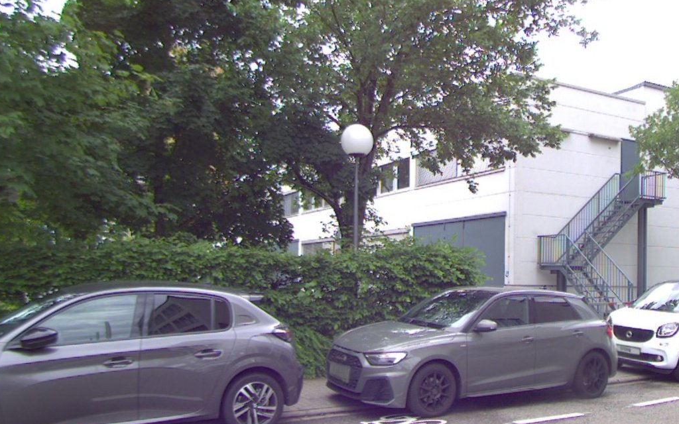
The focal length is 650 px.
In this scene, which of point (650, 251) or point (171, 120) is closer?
point (171, 120)

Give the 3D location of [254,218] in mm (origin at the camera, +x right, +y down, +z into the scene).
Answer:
(-1871, 152, 14997)

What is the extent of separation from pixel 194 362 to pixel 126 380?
23.9 inches

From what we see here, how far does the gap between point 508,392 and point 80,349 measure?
5344 mm

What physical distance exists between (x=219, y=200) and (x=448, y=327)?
7.83m

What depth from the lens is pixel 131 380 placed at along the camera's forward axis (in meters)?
5.90

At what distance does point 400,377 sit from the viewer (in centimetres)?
699

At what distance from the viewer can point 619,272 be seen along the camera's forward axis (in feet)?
75.6

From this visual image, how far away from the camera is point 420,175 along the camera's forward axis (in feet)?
89.1

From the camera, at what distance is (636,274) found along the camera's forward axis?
22.5m

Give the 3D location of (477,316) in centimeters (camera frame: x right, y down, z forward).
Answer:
(163, 118, 751)

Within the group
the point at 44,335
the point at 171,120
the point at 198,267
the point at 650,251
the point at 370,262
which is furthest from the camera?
the point at 650,251

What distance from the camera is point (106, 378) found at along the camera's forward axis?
5805 mm

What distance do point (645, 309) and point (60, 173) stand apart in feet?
29.8

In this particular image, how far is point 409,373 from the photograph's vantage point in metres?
7.14

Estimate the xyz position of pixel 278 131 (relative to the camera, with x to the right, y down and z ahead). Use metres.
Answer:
(-1.12, -1.46, 12.80)

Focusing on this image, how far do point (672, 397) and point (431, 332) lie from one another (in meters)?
3.44

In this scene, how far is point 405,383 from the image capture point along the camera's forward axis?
23.4 feet

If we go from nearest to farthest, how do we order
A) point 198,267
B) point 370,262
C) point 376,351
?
point 376,351
point 198,267
point 370,262

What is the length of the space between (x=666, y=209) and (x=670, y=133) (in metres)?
8.40

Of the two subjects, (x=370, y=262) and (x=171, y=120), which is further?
(x=171, y=120)

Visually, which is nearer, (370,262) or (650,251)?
(370,262)

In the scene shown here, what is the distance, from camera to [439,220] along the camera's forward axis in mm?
24814
